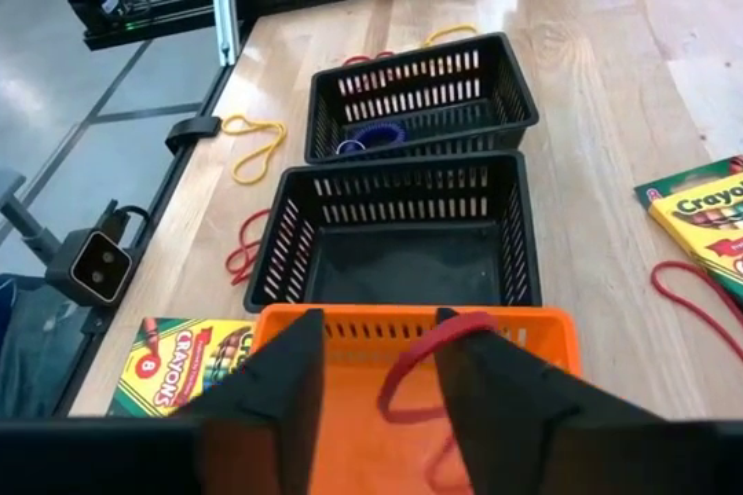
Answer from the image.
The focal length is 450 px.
the orange tray at (374,454) forward offset from the fingertips along the tool axis (meters) = 0.087
up/down move to align with the orange tray at (374,454) (tool frame) (meters; use signs: + is down) = 0.130
gripper advance to level with the crayon box at (713,213) (meters) = 0.153
L/R of the crayon box at (713,213) w.r.t. gripper = right
